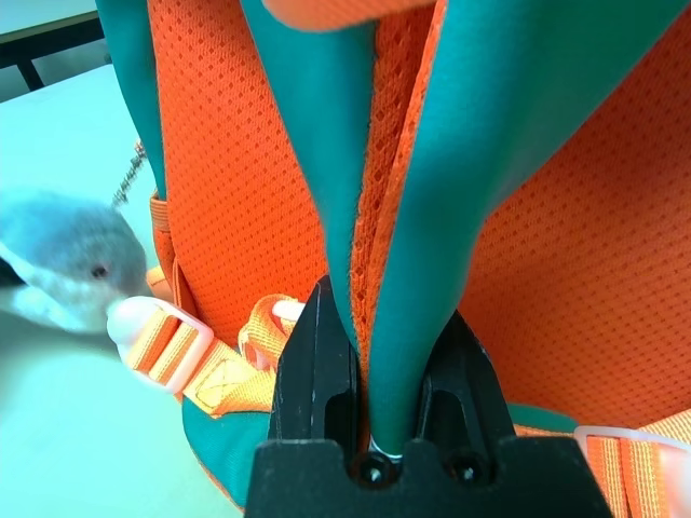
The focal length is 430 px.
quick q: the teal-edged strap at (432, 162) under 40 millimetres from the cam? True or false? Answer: false
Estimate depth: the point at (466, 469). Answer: The distance between the camera and the point at (466, 469) comes out to 63 millimetres.
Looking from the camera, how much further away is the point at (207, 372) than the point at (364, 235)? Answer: Taking the point at (364, 235) as the reference, the point at (207, 372) is farther away by 87 millimetres.
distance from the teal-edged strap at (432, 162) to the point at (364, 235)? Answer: A string stretched from the teal-edged strap at (432, 162) to the point at (364, 235) would measure 19 millimetres.
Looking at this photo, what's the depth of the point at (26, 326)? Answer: The distance between the lens and the point at (26, 326) is 251 millimetres.
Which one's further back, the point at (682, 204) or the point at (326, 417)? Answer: When the point at (682, 204) and the point at (326, 417) are compared by camera distance, the farther is the point at (682, 204).
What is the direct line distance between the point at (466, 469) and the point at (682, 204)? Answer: Taking depth into account, the point at (466, 469) and the point at (682, 204) are 86 millimetres apart.
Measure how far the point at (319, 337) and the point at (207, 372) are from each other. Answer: The actual distance between the point at (319, 337) and the point at (207, 372) is close to 89 millimetres.
